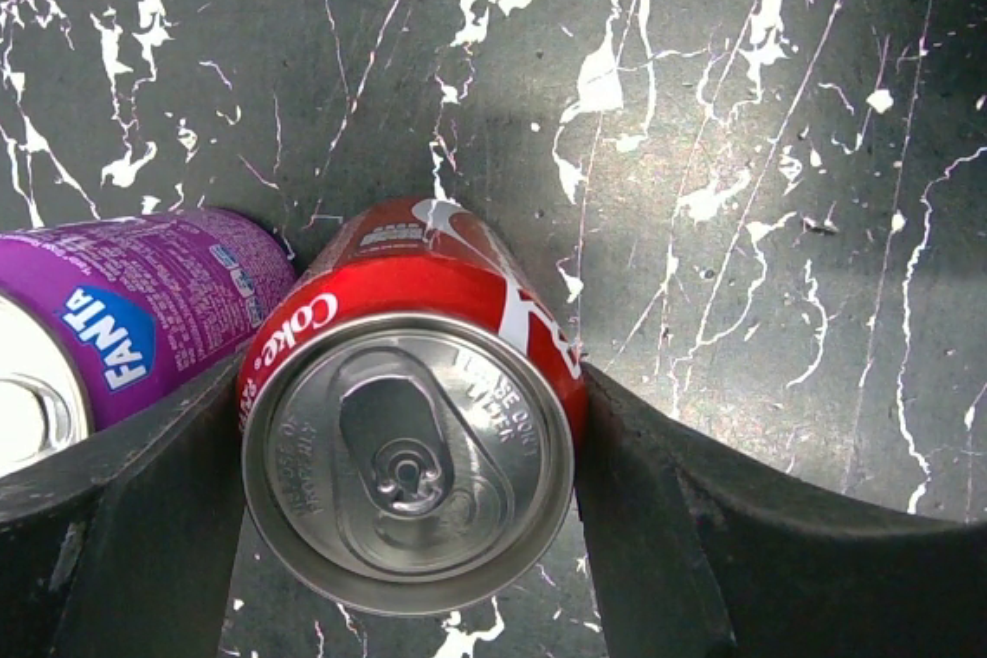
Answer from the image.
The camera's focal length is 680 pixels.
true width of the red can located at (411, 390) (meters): 0.06
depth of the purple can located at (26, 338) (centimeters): 12
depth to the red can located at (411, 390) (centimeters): 11
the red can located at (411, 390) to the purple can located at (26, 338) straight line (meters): 0.07
